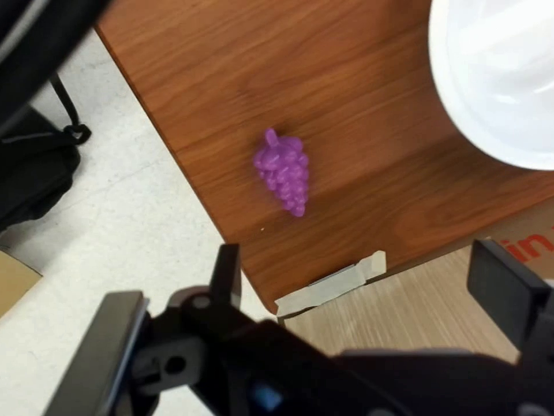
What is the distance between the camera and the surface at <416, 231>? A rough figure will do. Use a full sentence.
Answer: The distance from the camera to the surface at <416, 231> is 391 mm.
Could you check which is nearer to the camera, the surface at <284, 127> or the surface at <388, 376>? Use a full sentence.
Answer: Looking at the surface at <284, 127> and the surface at <388, 376>, what sits nearer the lens is the surface at <388, 376>.
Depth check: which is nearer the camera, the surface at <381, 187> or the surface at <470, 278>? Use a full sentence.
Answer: Of the surface at <381, 187> and the surface at <470, 278>, the one in front from the camera's view is the surface at <470, 278>.
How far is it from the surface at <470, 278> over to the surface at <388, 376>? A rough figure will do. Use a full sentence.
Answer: The distance from the surface at <470, 278> to the surface at <388, 376> is 90 mm.
